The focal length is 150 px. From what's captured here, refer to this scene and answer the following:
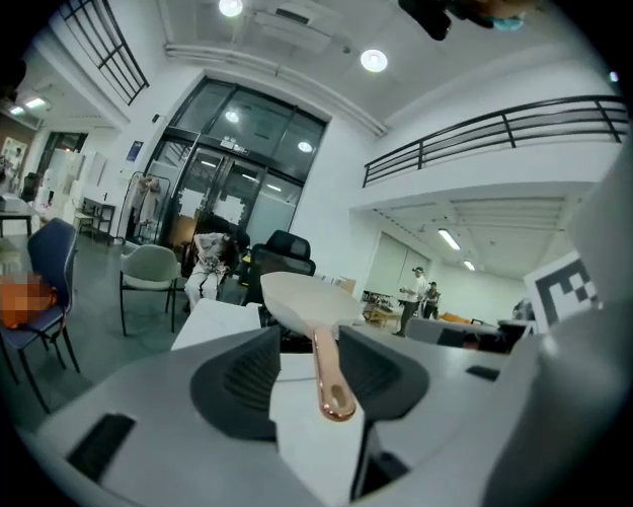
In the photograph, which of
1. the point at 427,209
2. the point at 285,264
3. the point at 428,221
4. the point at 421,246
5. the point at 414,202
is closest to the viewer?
the point at 285,264

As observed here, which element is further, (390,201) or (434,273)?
(434,273)

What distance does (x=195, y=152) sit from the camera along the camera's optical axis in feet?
7.466

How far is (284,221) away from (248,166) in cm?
137.6

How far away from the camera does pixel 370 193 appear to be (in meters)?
2.920

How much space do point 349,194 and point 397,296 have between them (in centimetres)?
351.2

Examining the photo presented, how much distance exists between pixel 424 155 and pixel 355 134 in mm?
2000

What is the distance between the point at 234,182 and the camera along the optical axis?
268.7cm

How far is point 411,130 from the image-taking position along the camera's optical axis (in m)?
2.378

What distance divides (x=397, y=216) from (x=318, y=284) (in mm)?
3631

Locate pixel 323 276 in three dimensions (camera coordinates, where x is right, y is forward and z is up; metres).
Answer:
(0.139, 2.961, -0.447)

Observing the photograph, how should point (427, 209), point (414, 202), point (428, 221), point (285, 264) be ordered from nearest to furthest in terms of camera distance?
point (285, 264) < point (414, 202) < point (427, 209) < point (428, 221)

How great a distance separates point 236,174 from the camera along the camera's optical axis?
267.6cm

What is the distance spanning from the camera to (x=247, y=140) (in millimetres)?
2672

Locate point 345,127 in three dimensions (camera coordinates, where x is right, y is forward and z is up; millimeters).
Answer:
(740, 3122, 3123)

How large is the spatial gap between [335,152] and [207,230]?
308.2cm

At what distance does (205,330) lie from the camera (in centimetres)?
34.9

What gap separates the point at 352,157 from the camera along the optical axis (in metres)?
3.284

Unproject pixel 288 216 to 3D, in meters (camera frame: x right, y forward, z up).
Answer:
(-0.606, 3.190, 0.794)

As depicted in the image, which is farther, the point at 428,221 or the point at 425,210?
the point at 428,221

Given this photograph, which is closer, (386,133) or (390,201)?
(390,201)

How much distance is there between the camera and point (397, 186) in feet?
7.572

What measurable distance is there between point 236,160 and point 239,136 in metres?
0.627
